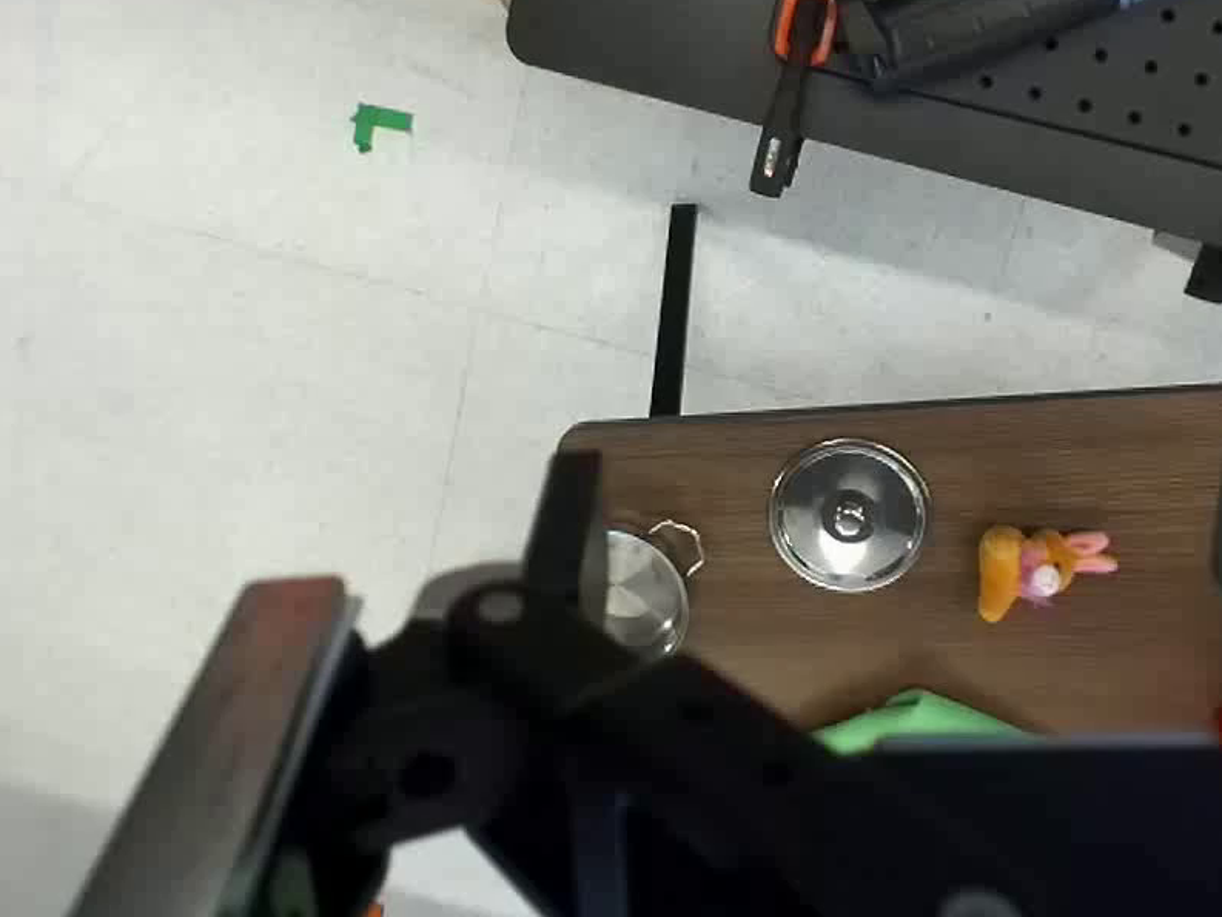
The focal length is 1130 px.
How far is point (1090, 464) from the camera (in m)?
0.670
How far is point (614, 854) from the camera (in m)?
0.097
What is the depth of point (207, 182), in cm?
144.5
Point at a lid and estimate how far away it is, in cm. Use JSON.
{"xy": [845, 506], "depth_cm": 69.2}
